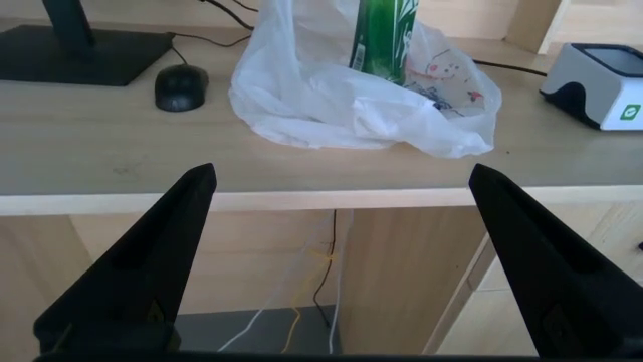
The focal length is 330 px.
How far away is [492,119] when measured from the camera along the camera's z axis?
29.1cm

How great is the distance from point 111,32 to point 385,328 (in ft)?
2.248

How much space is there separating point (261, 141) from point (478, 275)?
0.272m

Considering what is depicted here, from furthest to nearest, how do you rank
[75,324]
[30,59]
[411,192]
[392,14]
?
[30,59], [392,14], [411,192], [75,324]

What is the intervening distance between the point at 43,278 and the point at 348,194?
0.830 m

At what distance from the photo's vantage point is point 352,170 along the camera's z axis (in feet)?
0.913

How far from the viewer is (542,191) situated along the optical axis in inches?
11.18

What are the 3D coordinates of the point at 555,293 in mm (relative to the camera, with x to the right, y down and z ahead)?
(59, 26, 82)

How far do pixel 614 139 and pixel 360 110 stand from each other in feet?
0.995

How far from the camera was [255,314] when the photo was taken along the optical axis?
1.094 meters

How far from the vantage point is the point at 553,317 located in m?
0.082

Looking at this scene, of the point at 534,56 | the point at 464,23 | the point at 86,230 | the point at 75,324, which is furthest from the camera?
the point at 86,230

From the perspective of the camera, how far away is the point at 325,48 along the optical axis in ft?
1.426

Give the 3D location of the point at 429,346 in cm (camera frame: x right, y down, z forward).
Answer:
(15.6, 22.5, 46.6)

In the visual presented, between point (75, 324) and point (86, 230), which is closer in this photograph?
point (75, 324)

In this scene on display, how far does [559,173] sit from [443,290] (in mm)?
201

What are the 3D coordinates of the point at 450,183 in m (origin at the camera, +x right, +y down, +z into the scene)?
(0.109, -0.003, 0.275)

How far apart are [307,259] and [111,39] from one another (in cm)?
70.5

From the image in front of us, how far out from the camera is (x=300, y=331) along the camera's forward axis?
106.1cm

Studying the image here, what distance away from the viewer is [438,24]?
2.203ft

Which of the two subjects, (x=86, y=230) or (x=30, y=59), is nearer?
(x=30, y=59)

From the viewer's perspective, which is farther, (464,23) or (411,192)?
(464,23)

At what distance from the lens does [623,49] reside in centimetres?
39.4
